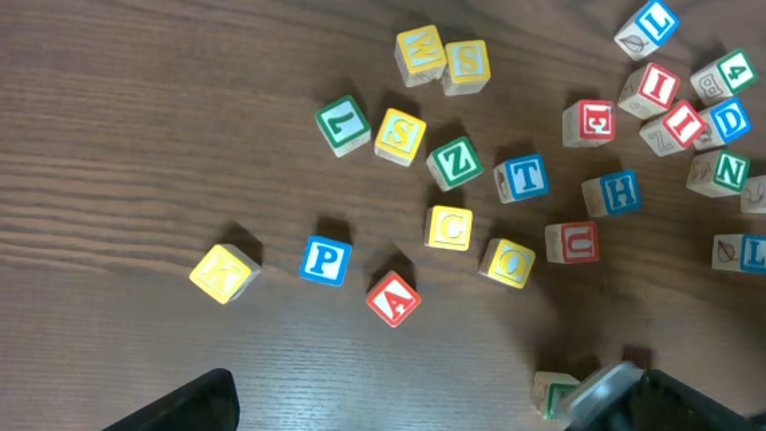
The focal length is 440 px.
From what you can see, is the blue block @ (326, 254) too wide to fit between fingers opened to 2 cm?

Yes.

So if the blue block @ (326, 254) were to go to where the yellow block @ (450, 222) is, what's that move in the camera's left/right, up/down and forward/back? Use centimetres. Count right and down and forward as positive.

8.8, -2.3, 1.3

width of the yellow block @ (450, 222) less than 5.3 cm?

Yes.

